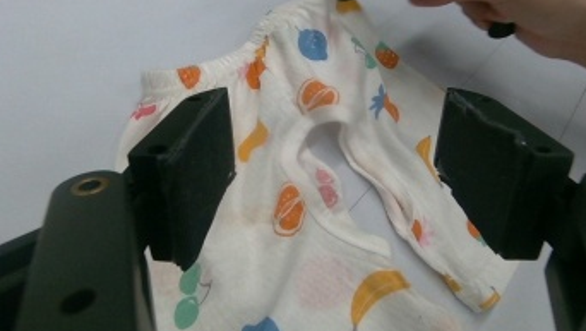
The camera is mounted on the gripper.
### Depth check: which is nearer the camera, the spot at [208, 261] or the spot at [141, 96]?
Should be the spot at [208, 261].

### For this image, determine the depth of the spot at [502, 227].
I'd estimate 84 mm.

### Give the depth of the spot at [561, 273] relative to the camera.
Close to 72 mm.

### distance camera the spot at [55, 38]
272 mm from the camera.

